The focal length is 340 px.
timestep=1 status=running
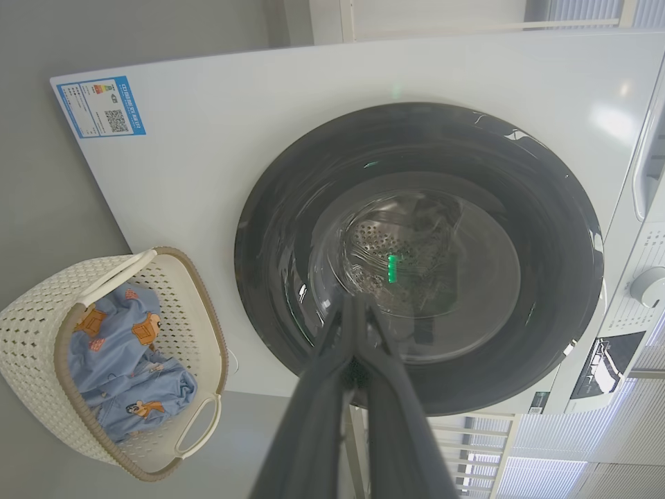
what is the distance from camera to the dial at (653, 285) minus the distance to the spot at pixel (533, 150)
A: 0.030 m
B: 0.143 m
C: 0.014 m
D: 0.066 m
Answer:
D: 0.066 m
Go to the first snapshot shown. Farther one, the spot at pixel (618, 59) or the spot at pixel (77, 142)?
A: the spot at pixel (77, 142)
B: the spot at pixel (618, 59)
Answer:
A: the spot at pixel (77, 142)
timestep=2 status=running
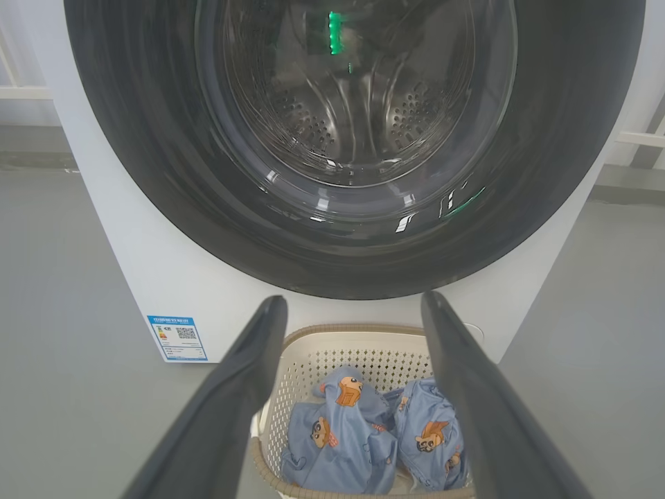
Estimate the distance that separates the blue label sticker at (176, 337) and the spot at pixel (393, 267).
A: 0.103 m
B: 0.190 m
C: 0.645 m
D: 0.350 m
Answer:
D: 0.350 m
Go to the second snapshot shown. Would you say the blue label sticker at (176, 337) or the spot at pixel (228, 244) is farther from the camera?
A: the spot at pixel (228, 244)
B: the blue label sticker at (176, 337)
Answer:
B: the blue label sticker at (176, 337)
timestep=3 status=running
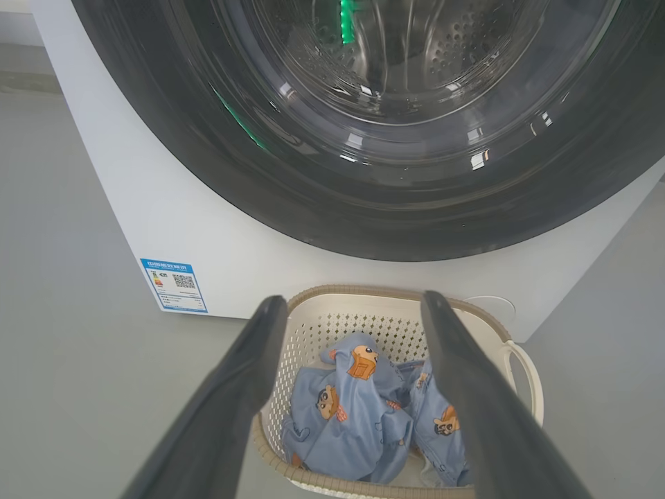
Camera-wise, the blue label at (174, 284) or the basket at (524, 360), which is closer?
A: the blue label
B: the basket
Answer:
B: the basket
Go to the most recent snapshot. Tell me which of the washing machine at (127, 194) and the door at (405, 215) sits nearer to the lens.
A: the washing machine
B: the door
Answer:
B: the door
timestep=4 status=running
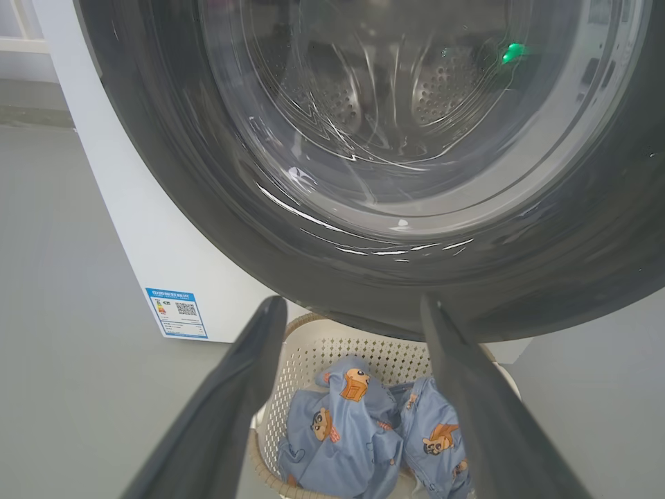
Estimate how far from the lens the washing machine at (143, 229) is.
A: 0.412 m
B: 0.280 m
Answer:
A: 0.412 m
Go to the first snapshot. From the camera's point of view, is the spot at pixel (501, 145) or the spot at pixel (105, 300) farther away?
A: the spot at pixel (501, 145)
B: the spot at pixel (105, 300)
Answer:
B: the spot at pixel (105, 300)
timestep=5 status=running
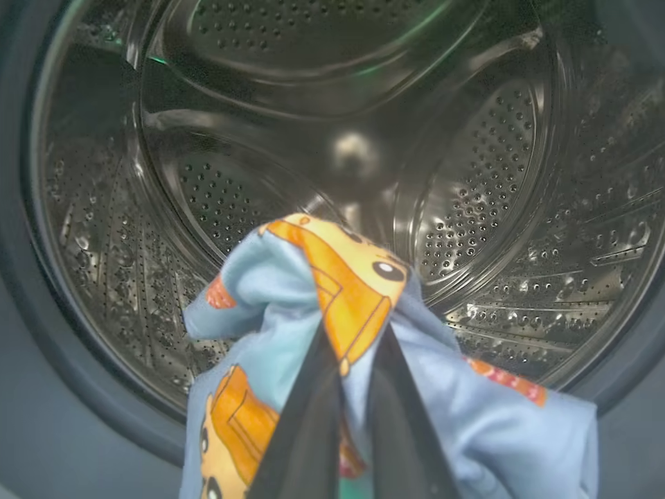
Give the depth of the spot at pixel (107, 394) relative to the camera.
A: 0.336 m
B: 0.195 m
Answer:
B: 0.195 m
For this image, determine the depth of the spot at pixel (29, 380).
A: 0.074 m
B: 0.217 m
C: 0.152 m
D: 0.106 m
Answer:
C: 0.152 m
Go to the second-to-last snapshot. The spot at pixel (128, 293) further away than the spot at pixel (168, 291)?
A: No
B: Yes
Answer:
B: Yes
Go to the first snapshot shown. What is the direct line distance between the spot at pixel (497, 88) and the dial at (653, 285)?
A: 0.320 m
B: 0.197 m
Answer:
A: 0.320 m
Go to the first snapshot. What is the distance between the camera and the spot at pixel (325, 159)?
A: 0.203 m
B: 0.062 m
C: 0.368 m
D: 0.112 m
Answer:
C: 0.368 m
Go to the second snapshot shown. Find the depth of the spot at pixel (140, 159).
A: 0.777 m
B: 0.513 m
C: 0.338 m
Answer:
C: 0.338 m
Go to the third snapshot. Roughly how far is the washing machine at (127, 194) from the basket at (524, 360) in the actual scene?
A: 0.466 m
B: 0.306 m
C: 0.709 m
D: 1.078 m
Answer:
A: 0.466 m
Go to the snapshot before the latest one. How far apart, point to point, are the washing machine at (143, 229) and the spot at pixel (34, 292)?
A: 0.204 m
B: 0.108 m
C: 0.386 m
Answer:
C: 0.386 m
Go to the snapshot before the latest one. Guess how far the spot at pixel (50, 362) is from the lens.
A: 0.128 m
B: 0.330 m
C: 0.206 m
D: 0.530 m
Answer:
D: 0.530 m
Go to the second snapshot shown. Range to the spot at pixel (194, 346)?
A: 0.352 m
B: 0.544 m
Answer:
B: 0.544 m
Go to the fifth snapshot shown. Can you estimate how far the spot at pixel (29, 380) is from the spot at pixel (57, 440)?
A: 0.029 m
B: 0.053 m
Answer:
A: 0.029 m
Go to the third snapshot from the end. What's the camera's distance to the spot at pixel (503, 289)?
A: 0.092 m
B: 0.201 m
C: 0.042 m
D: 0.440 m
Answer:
D: 0.440 m
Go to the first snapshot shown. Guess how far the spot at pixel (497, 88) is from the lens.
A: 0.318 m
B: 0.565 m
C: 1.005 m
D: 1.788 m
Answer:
A: 0.318 m
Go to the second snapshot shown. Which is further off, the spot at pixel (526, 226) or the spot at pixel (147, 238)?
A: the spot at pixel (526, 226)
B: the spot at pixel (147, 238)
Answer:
B: the spot at pixel (147, 238)
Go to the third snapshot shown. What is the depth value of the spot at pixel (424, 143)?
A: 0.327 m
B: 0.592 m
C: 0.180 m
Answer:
A: 0.327 m
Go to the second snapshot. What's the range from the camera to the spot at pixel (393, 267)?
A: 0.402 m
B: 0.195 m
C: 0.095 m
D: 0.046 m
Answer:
A: 0.402 m
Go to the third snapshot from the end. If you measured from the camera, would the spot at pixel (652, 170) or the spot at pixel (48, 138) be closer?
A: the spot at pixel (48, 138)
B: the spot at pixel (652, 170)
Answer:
B: the spot at pixel (652, 170)
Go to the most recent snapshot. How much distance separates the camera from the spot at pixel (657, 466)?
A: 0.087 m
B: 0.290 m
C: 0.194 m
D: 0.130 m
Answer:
D: 0.130 m
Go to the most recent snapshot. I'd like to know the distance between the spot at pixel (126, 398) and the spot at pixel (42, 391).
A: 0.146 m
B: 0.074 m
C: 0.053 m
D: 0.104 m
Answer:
C: 0.053 m
